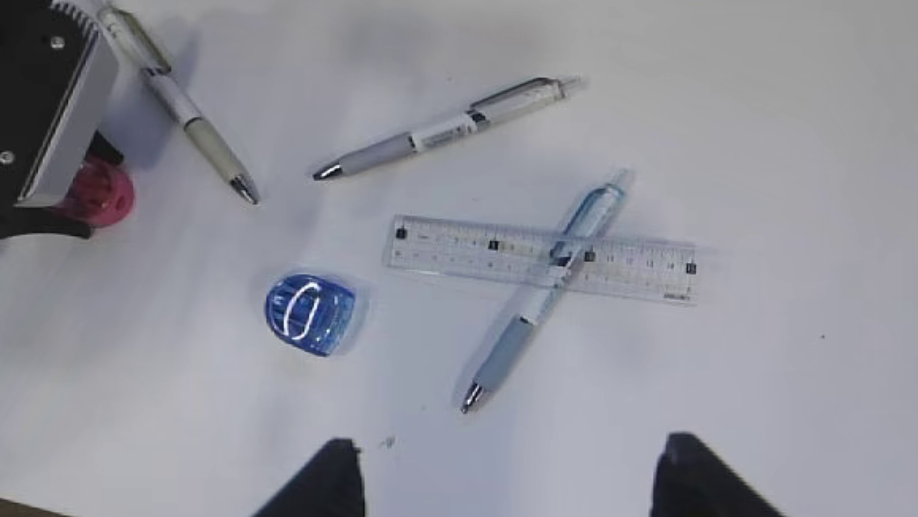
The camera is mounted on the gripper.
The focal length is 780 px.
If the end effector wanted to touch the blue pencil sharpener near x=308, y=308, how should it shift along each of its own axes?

91mm to the left, 91mm down, 248mm forward.

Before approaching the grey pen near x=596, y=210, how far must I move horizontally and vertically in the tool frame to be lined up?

53mm to the right, 51mm down.

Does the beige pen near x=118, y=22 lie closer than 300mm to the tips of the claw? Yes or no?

No.

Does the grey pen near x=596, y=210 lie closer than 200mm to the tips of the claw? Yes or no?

No.

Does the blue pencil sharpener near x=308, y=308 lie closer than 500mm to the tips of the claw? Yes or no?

Yes.

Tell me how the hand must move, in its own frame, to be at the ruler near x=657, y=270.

83mm to the right, 78mm down, 262mm forward.

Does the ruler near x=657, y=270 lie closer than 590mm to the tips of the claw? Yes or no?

Yes.

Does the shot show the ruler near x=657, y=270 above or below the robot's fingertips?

Above.

